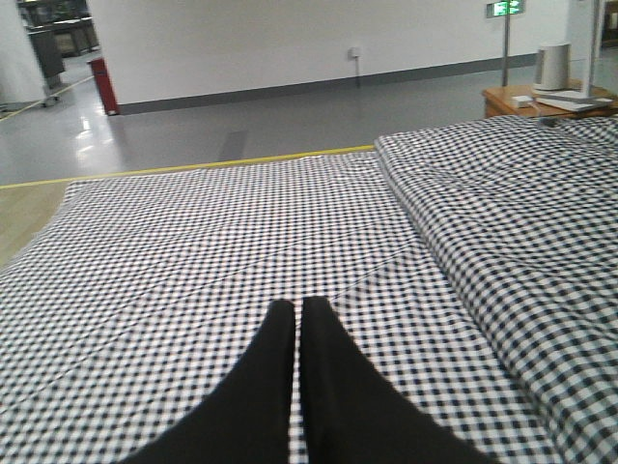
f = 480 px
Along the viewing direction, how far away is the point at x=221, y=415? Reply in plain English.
The distance between the lens and the point at x=221, y=415 is 7.0 centimeters.
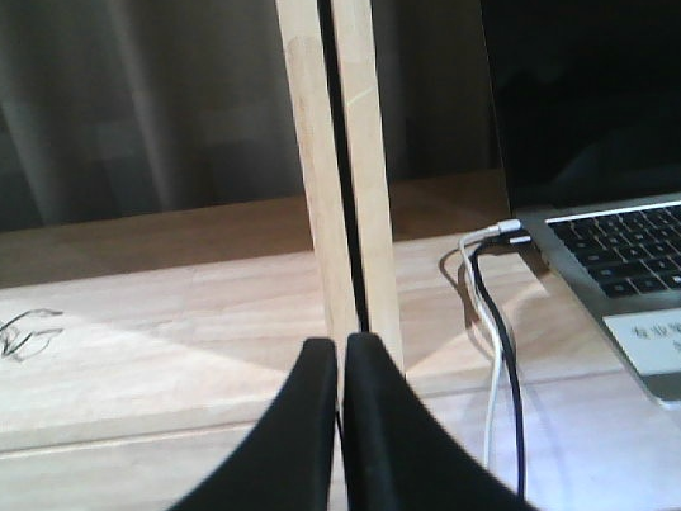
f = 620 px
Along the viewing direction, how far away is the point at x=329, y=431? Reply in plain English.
The distance between the lens and the point at x=329, y=431 is 8.6 centimeters.
